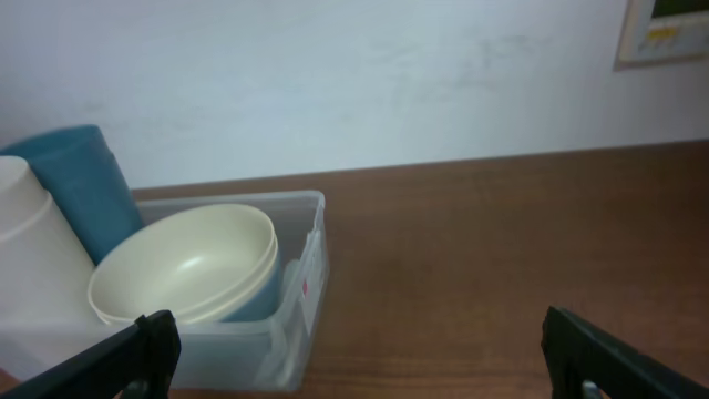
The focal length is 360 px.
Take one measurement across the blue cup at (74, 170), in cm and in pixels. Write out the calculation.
Physical span ≈ 13.4 cm
Endpoints: (43, 134), (130, 235)
Span in pixels = √((130 − 43)² + (235 − 134)²) = 133 px
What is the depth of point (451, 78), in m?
0.57
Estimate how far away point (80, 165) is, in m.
0.33
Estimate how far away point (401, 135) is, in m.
0.62
